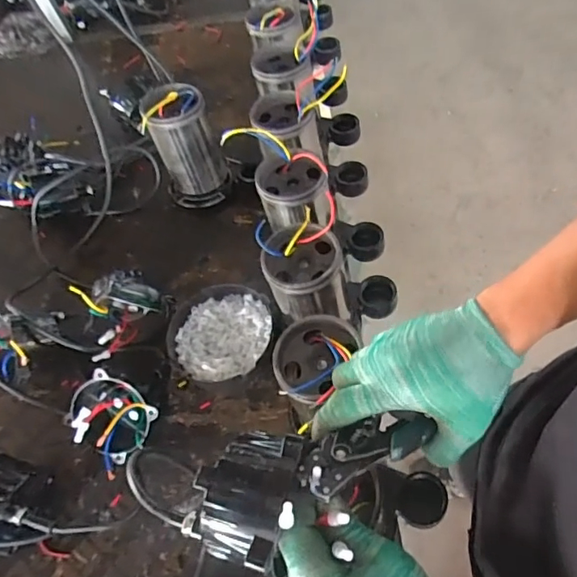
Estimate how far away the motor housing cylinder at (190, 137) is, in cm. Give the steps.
Endpoints: (162, 85), (207, 207)
Physical size ≈ 21.2 cm
Size in pixels = √((207 - 162)² + (207 - 85)²) = 130 px
Focal length ≈ 490 px
Depth = focal length · physical size / size in pixels = 490 · 21.2 / 130 = 79.9 cm
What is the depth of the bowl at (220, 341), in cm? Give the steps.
Endpoints: (166, 336), (273, 335)
Physical size ≈ 14.9 cm
Size in pixels = √((273 - 166)² + (336 - 335)²) = 107 px
Depth = focal length · physical size / size in pixels = 490 · 14.9 / 107 = 68.2 cm
